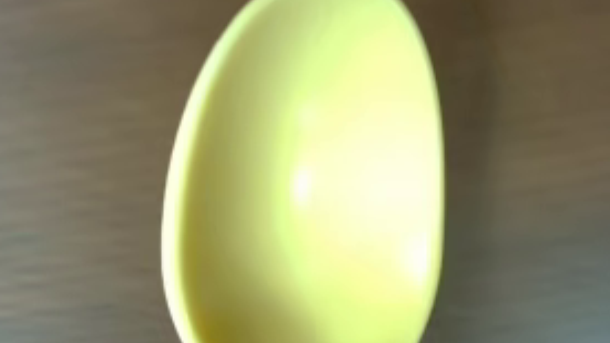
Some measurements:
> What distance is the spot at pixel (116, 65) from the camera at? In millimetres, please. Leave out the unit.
95
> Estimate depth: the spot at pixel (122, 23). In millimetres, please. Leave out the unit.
94
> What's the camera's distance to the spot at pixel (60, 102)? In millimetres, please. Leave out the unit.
96
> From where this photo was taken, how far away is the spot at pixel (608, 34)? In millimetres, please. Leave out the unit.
95
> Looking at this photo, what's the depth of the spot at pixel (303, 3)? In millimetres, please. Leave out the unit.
80
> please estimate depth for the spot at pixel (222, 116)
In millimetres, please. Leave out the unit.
79
